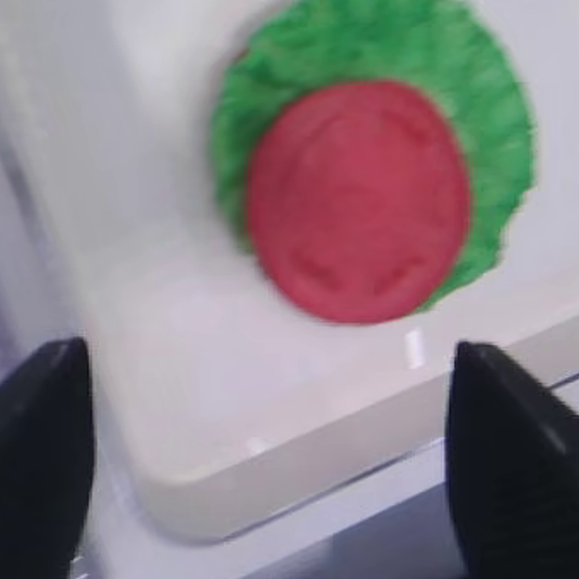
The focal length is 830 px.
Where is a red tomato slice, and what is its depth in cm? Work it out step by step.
Location: (357, 193)
Edges: (347, 82), (369, 324)
Apparent size = √((369 − 347)² + (324 − 82)²) = 243 px
Real size ≈ 7.6 cm
Distance from the camera = focal length × real size / apparent size = 830 × 7.6 / 243 = 26.0 cm
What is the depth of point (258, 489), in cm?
29.6
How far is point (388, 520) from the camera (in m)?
0.321
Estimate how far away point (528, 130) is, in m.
0.291
